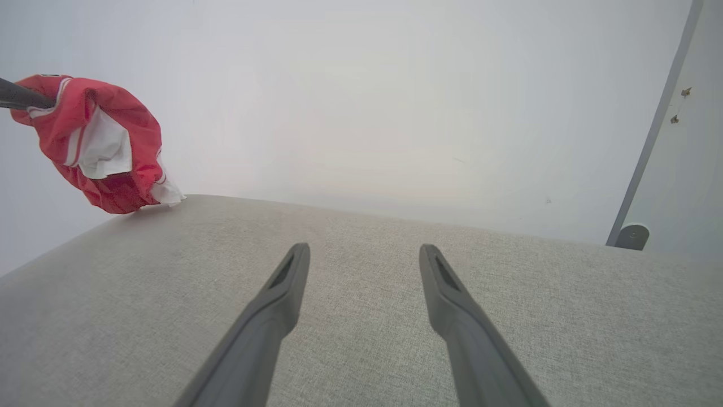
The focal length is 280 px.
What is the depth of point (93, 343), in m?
0.235
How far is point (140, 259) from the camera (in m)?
0.344
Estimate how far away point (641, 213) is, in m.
0.480
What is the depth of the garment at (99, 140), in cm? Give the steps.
Real size ≈ 14.5 cm
Endpoints: (61, 174), (142, 104)
Size in the image = √((142 - 61)² + (174 - 104)²) = 107 px
Distance = focal length × real size / size in the image = 280 × 14.5 / 107 = 37.9 cm
